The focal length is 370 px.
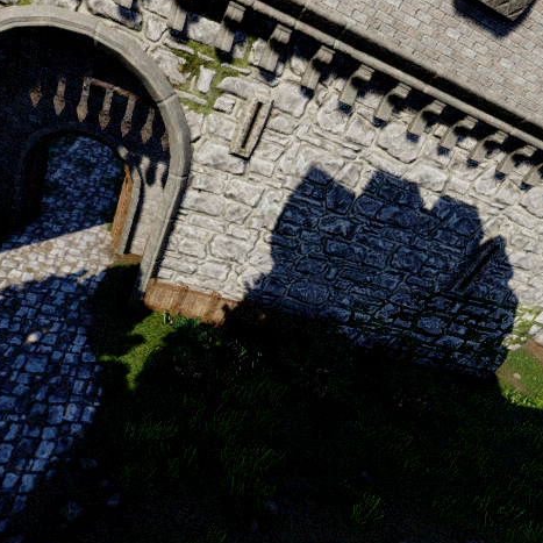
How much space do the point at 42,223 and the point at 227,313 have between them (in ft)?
22.8

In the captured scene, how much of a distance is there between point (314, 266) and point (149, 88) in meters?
6.57

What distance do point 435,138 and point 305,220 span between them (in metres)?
3.77

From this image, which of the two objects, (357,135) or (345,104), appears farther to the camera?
(357,135)

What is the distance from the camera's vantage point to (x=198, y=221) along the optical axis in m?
9.62

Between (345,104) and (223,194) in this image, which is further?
(223,194)

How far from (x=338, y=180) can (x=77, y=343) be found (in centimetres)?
777

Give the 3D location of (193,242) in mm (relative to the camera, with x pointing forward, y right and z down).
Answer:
(9967, -2162, -807)

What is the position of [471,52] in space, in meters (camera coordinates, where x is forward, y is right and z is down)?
(8.07, 4.16, -4.61)

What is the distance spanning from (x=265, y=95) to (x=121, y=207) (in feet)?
21.9

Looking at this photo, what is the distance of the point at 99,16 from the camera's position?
6633 mm

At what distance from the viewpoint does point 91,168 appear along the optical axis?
51.1 feet

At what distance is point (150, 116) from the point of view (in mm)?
8418

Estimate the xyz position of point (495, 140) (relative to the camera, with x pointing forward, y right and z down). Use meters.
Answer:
(9.57, 5.43, -3.24)

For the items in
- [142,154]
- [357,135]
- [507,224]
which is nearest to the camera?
[357,135]

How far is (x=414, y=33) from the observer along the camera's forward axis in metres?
7.60

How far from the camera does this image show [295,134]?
879 centimetres

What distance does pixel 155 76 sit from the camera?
285 inches

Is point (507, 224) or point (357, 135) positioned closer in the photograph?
point (357, 135)

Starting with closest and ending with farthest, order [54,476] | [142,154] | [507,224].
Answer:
[54,476] < [142,154] < [507,224]

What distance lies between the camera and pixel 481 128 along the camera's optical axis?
9.71 m

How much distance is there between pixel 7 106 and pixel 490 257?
14755 millimetres

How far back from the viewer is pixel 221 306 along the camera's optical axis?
445 inches
